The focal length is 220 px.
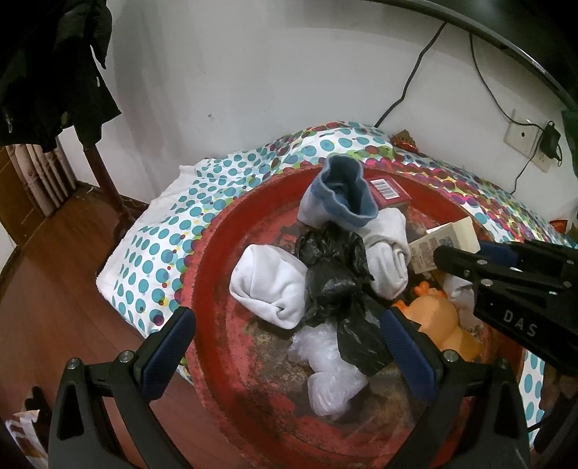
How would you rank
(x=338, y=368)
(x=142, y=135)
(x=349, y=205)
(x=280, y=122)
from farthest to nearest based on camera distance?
(x=142, y=135) → (x=280, y=122) → (x=349, y=205) → (x=338, y=368)

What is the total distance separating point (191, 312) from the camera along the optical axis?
0.097 meters

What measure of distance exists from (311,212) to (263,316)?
0.327 ft

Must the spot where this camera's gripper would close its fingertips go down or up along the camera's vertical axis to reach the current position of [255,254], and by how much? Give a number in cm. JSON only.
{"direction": "up", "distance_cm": 2.8}

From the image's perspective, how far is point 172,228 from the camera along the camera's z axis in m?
0.372

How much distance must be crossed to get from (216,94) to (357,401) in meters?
0.673

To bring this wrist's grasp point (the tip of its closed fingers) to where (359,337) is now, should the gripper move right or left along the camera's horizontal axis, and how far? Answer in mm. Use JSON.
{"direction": "right", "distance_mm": 41}

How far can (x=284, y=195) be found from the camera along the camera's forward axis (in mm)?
248

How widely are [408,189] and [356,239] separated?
6.77 inches

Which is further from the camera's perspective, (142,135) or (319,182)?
(142,135)

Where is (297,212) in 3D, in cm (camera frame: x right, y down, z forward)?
(1.1, -3.7, 25.2)

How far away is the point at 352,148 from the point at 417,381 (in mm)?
358

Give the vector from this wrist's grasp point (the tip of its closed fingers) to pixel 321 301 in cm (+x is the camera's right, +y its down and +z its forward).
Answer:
(1.9, -0.2, -0.6)

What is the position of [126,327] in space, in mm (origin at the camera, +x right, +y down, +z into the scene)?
(-706, 360, 737)

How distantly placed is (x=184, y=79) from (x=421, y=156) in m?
0.655

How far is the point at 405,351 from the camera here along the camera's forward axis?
0.076 m

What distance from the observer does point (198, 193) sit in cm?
52.1

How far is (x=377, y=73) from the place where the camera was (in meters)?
0.317

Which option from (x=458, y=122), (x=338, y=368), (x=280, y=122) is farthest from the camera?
(x=280, y=122)

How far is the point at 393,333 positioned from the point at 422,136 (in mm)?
461

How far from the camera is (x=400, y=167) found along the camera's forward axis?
13.29 inches

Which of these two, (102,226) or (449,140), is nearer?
(449,140)

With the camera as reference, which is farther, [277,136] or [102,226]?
[102,226]

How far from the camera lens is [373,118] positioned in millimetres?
395

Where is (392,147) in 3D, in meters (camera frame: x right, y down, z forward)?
(0.190, -0.178, 0.346)

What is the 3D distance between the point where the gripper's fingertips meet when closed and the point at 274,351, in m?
0.053

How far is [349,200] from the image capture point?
178 mm
